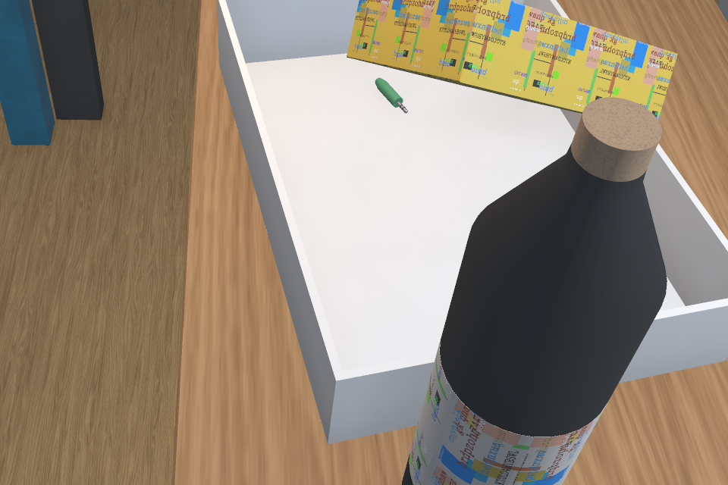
13 inches — is the box at (510, 51) closer than that to the camera?
(A) Yes (B) No
(B)
Is the bottle at (545, 311) or is the surface at (223, 151) the farther one from the camera?
(A) the surface at (223, 151) (B) the bottle at (545, 311)
(A)
Depth-wise, the plug at (390, 94) or the surface at (97, 236): which comes first?
(A) the surface at (97, 236) (B) the plug at (390, 94)
(B)
Please report the distance between the lens and the surface at (460, 314).
(A) 8.7 inches (B) 16.0 inches (C) 4.7 inches (D) 29.7 inches
(B)
Which is the far one, the surface at (547, 127) or the surface at (239, 395)?
(A) the surface at (547, 127) (B) the surface at (239, 395)
(A)
Check which of the surface at (14, 388) and the surface at (214, 76) is farther from the camera.
(A) the surface at (14, 388) (B) the surface at (214, 76)
(A)
